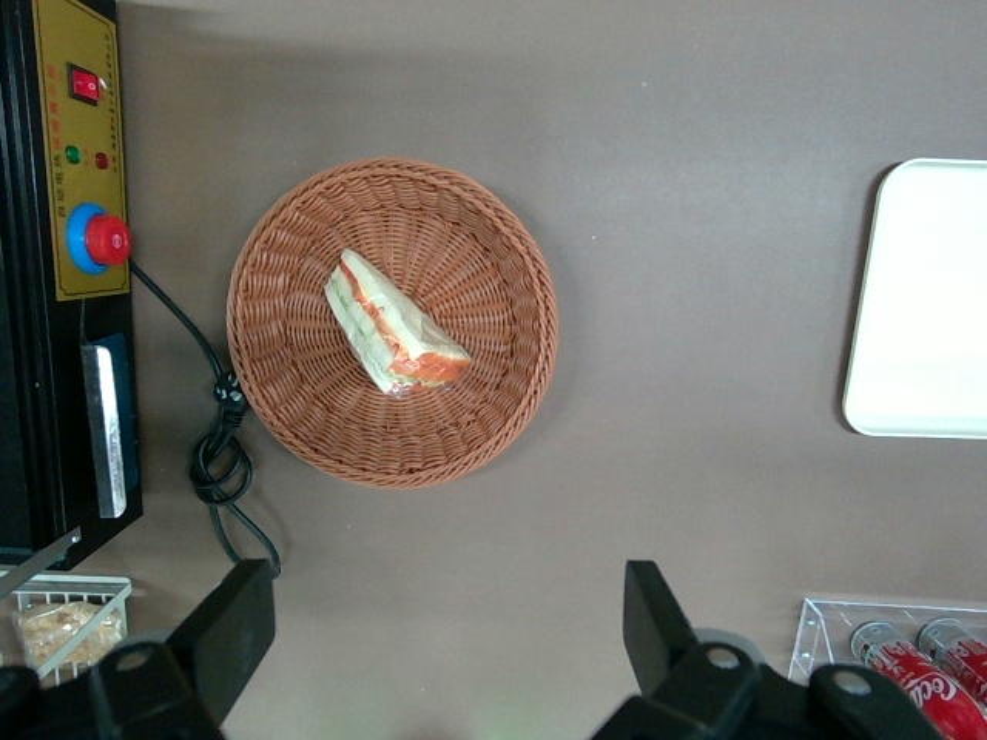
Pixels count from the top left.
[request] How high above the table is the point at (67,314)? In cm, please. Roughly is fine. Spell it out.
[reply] ten centimetres
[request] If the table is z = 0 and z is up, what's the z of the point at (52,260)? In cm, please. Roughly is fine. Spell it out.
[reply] eleven centimetres
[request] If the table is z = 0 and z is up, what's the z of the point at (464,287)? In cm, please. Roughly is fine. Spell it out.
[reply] two centimetres
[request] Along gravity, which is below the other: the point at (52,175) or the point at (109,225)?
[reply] the point at (109,225)
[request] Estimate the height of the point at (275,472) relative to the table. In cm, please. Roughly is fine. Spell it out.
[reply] zero centimetres
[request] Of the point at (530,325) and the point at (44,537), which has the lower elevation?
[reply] the point at (530,325)
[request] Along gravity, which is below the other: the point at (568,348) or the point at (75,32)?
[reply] the point at (568,348)
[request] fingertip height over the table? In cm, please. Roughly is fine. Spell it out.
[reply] forty-three centimetres
